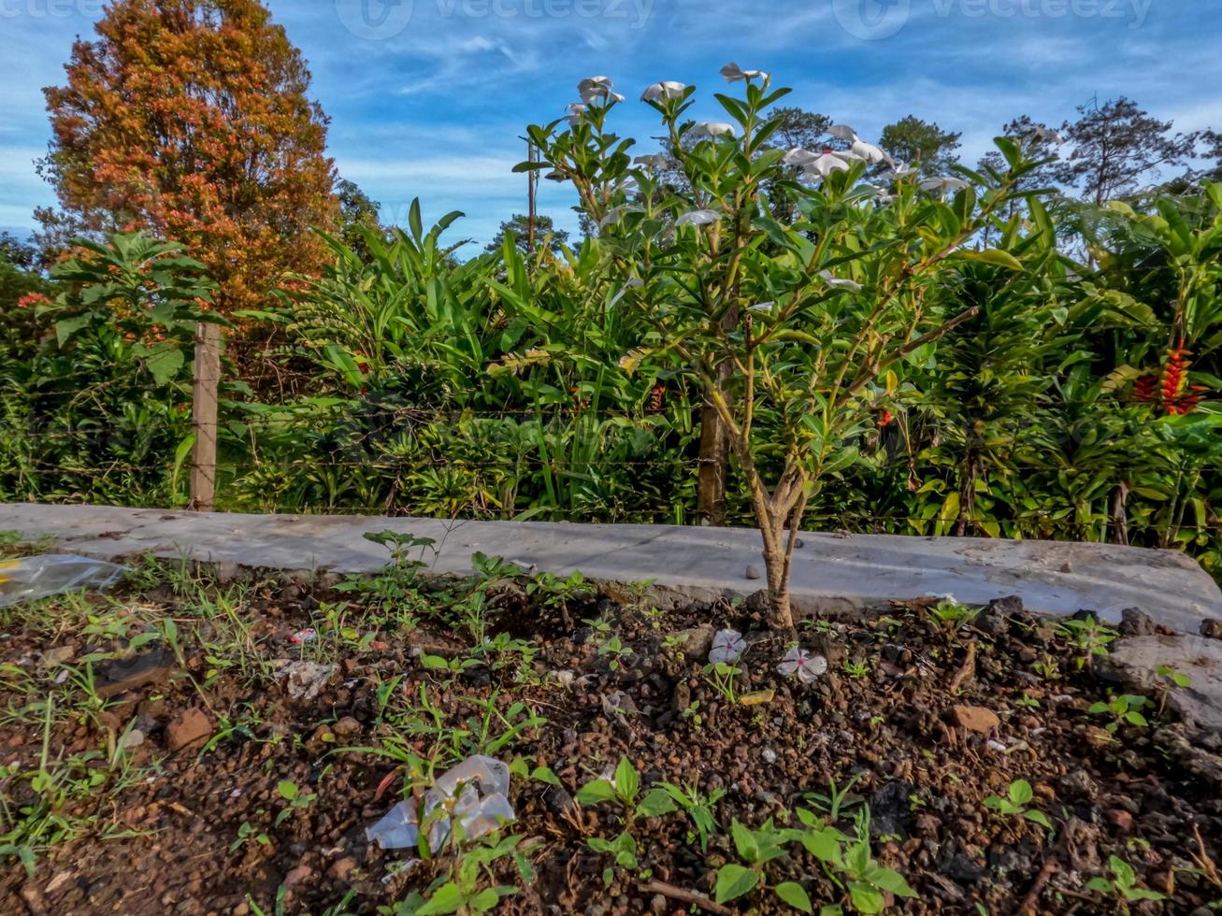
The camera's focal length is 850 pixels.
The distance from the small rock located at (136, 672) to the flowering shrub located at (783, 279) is 83.2 cm.
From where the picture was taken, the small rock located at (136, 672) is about 95.2 cm away.
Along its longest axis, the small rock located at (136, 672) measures 9.2 cm.
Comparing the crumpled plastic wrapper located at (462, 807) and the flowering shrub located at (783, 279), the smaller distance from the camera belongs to the crumpled plastic wrapper.
